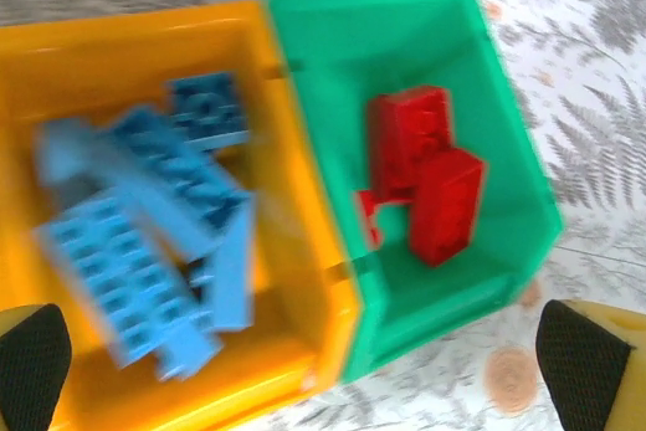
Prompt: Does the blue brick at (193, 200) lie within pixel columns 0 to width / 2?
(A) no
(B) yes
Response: (B) yes

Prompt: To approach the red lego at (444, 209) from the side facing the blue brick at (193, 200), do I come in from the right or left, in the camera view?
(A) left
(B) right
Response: (A) left

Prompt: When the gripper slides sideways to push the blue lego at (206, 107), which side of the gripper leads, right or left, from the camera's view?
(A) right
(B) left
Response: (B) left

